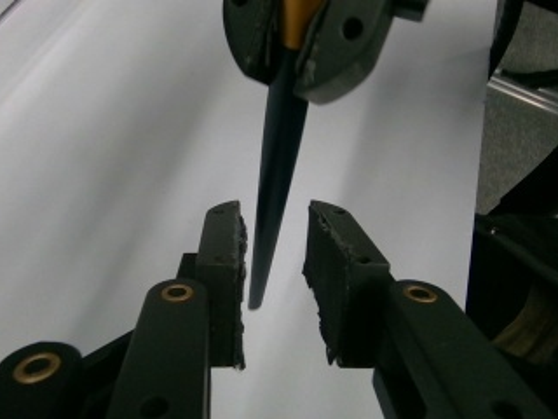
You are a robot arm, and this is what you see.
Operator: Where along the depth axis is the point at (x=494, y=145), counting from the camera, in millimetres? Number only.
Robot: 1151
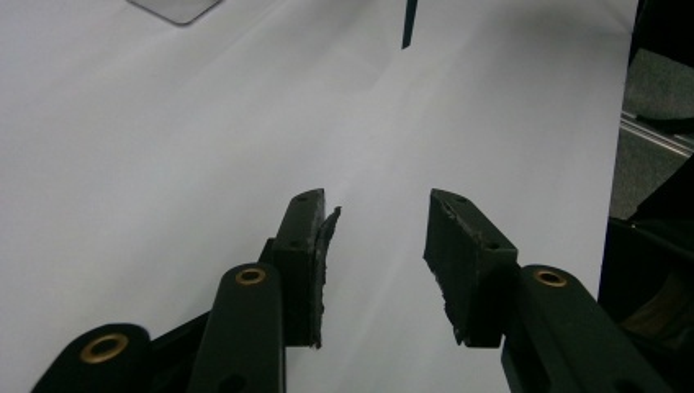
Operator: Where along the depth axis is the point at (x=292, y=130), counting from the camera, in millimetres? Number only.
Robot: 225
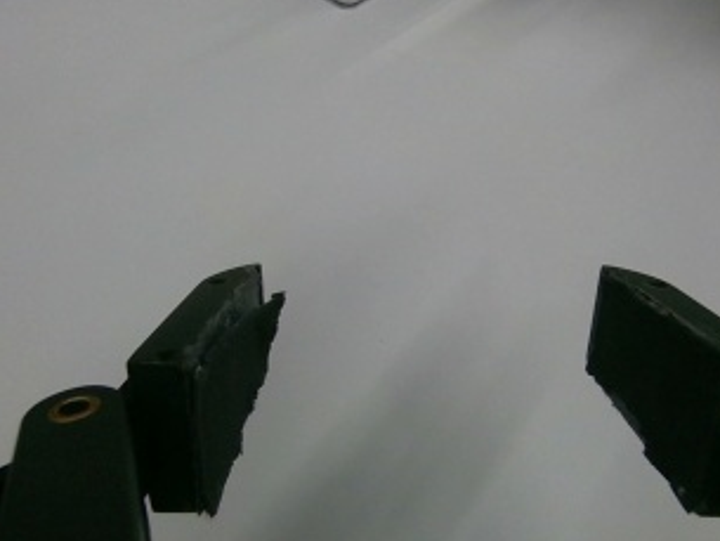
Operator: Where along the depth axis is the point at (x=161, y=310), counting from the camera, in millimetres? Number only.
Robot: 198
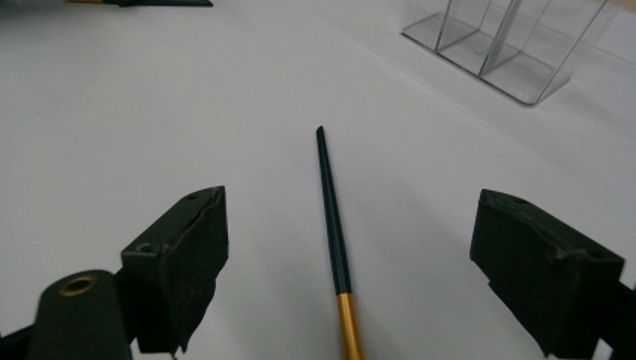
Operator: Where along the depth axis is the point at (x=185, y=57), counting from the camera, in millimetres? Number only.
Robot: 273
